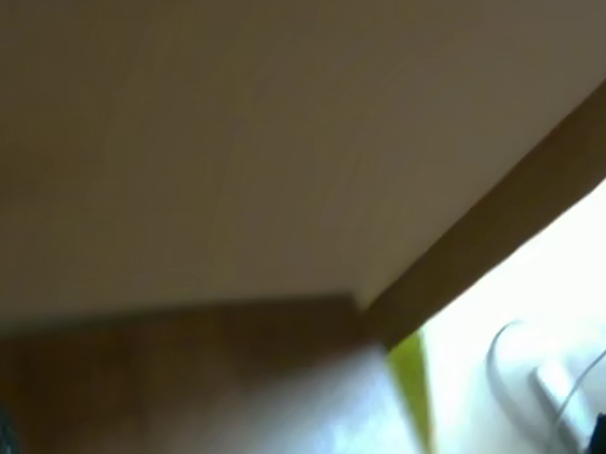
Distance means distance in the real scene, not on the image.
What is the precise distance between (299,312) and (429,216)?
93 mm

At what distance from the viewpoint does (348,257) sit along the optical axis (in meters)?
0.324

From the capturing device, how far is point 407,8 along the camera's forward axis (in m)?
0.186

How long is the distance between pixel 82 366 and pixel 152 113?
0.460 feet

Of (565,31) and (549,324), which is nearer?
(565,31)

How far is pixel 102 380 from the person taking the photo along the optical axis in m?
0.273

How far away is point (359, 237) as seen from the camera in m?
0.308

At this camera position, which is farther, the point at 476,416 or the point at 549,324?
the point at 549,324

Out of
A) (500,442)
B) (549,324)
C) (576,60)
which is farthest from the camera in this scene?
(549,324)

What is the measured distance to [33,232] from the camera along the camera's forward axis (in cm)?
23.0

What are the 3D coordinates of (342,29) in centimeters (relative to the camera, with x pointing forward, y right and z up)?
(18.6, 1.3, 6.2)

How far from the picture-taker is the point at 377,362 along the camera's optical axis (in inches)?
13.37

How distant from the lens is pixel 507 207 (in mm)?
293

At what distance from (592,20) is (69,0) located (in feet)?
0.585

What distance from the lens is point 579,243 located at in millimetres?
1878

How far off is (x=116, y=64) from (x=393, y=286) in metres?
0.237

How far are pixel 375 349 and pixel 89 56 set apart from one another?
0.238 metres

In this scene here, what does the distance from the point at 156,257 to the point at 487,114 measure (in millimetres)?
161

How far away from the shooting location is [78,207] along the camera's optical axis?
0.740 ft

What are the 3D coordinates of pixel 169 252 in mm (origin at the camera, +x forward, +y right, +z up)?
(272, -62, -12)

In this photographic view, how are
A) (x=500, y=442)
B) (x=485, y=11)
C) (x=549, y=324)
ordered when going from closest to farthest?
(x=485, y=11), (x=500, y=442), (x=549, y=324)

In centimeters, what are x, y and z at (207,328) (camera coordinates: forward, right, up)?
(31.0, -5.0, -5.3)

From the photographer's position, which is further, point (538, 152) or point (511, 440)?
point (511, 440)
